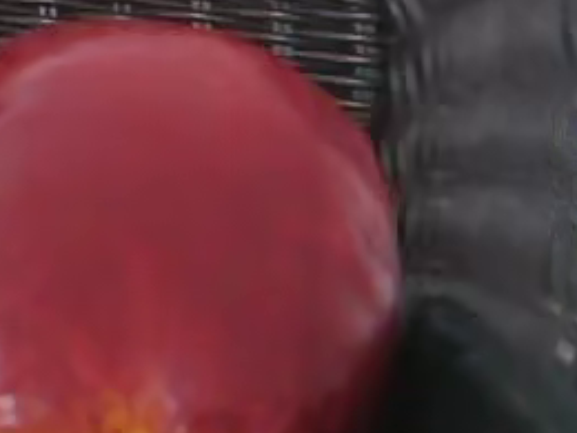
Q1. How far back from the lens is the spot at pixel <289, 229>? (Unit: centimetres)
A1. 10.4 centimetres

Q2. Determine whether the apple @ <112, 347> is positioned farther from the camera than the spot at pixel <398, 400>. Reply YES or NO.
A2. NO

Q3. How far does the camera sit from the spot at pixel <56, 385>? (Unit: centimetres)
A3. 9.2 centimetres

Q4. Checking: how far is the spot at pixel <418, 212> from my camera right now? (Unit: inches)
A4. 10.7 inches

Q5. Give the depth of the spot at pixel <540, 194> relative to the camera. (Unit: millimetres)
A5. 226 millimetres

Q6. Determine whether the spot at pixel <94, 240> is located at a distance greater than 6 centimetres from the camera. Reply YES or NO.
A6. YES

